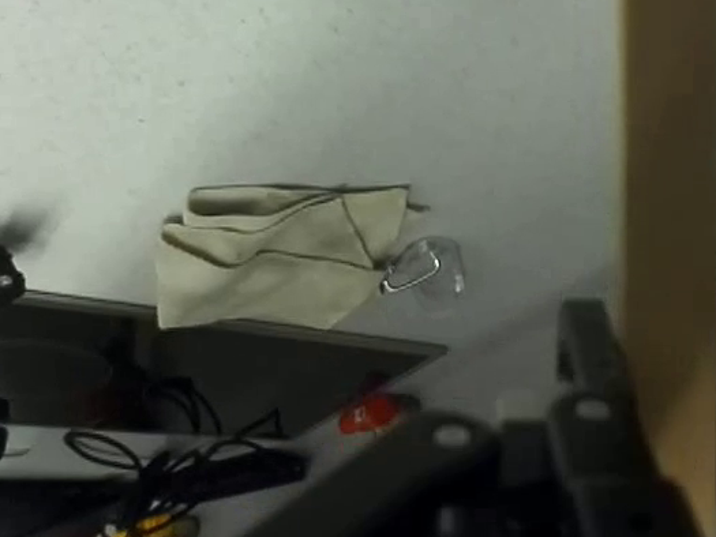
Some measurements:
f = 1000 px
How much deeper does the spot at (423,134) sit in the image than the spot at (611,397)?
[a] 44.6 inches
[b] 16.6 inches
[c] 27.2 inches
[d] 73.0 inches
[b]

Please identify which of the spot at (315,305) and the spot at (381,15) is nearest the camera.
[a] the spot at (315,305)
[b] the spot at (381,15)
[b]

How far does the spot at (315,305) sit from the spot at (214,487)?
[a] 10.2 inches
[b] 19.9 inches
[b]

